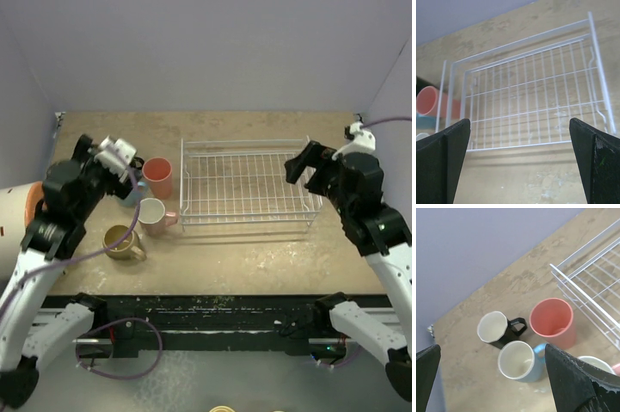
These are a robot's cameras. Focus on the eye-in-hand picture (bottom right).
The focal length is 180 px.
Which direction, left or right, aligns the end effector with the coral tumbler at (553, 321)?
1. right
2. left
1. right
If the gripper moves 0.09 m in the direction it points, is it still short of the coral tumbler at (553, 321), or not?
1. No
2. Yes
2. Yes
